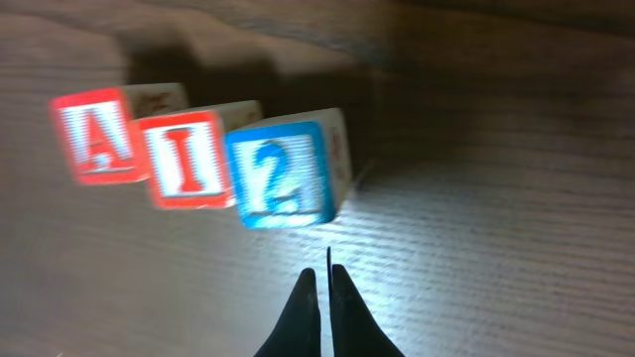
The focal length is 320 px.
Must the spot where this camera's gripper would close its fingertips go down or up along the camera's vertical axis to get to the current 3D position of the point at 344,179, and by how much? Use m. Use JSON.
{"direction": "up", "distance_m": 0.034}

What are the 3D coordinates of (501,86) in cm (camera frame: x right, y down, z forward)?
(5.7, -2.7, 9.7)

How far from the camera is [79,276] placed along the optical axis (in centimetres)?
17.2

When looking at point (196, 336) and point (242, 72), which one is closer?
point (242, 72)

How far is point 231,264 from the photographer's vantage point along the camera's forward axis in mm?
143

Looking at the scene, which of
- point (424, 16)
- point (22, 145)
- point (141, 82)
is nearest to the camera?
point (424, 16)

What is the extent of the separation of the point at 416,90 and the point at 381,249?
0.193 feet

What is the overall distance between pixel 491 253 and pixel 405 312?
0.041 m

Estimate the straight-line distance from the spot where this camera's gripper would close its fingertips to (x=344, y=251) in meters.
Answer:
0.035

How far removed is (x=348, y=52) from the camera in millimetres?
105

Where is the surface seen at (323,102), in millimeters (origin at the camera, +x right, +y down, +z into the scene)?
(3, -26, 111)

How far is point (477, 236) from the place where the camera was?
112mm

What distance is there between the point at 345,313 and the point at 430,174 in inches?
2.44

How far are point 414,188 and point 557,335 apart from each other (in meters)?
0.075

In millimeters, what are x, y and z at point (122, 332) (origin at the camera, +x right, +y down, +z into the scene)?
(-106, 87, 177)

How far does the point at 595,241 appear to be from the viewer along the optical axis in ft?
0.337

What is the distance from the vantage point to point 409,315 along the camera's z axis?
128mm

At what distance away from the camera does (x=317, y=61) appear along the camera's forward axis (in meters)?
0.108

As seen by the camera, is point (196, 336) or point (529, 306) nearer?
point (529, 306)

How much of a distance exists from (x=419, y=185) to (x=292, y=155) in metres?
0.050

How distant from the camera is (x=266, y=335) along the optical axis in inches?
5.93

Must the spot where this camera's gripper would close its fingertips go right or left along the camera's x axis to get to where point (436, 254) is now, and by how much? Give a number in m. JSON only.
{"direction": "right", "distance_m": 0.045}

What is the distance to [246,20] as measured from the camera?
11.0 cm

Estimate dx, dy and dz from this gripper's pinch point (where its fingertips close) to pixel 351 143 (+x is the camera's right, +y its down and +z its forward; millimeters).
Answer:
(13, -47, 19)

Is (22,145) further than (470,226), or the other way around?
(22,145)

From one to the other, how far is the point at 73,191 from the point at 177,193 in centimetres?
9.0

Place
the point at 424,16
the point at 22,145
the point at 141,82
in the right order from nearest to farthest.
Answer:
1. the point at 424,16
2. the point at 141,82
3. the point at 22,145
